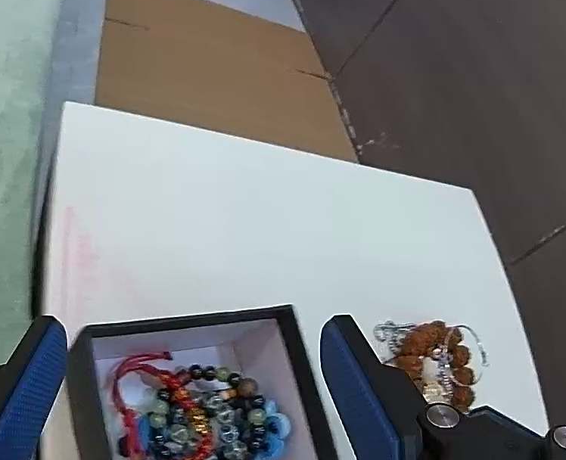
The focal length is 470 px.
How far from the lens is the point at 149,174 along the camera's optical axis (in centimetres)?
29.2

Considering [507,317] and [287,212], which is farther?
[507,317]

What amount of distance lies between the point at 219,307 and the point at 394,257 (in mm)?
173

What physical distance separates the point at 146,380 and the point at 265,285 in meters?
0.11

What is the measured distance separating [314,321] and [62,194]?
179 mm

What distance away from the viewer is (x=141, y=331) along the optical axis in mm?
187

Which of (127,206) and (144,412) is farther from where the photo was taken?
(127,206)

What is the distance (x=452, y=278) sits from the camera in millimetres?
412

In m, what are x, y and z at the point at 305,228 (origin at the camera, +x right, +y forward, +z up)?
(0.017, 0.344, 0.001)

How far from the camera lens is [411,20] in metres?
1.07

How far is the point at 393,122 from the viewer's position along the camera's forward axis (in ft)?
3.65

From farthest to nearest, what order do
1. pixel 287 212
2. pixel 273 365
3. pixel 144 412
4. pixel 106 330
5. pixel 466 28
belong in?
1. pixel 466 28
2. pixel 287 212
3. pixel 273 365
4. pixel 144 412
5. pixel 106 330

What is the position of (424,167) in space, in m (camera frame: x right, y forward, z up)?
(0.325, 1.019, 0.135)

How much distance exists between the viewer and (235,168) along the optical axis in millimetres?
336

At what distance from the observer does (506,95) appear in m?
0.84

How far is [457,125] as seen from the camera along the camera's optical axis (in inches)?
37.23

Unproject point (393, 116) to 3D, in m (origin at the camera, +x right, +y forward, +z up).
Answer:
(0.282, 1.114, 0.275)

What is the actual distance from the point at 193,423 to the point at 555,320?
28.96 inches

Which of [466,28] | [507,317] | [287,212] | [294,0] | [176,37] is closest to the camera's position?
[287,212]

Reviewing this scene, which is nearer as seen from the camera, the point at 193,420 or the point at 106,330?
the point at 106,330

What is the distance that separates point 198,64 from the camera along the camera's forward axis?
42.83 inches

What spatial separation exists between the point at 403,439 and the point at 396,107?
1.11 metres

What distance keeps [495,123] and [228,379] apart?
836 mm
